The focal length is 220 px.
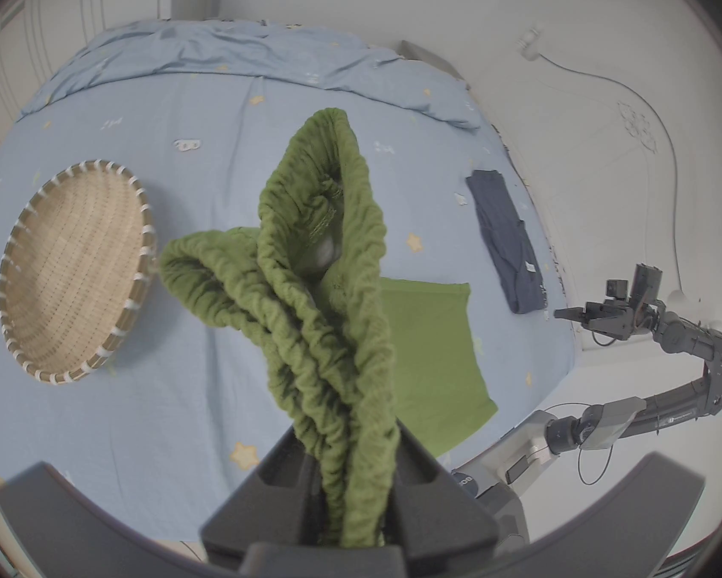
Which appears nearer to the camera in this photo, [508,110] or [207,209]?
[207,209]

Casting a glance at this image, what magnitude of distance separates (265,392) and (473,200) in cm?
63.0

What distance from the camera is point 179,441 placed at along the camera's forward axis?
182 millimetres

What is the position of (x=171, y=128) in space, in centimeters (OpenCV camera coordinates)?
(-34.5, -29.9, 26.4)

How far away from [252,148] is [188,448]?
46.2 cm

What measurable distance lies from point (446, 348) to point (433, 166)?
0.437 m

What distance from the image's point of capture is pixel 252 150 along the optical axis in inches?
12.57

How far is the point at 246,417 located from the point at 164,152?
17.09 inches

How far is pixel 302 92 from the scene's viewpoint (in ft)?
1.351

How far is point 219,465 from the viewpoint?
0.193 metres

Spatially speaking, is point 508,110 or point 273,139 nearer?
point 273,139

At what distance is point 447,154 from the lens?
0.558 m

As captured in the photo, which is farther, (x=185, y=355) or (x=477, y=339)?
(x=477, y=339)

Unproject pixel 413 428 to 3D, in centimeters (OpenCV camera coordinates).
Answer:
(7.8, 20.1, 28.5)

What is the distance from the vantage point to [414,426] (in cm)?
28.7

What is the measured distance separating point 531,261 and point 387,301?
54.1cm

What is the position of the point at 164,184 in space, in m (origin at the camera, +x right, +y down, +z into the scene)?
(-0.299, -0.161, 0.244)

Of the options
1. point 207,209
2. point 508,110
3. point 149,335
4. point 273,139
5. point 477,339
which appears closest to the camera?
point 149,335

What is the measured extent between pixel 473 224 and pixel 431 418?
44.3 cm

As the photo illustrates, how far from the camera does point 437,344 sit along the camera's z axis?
1.139 ft

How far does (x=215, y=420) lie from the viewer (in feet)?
0.686

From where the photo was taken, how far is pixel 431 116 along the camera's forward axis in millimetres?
605

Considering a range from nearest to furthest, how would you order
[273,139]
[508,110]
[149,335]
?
[149,335], [273,139], [508,110]
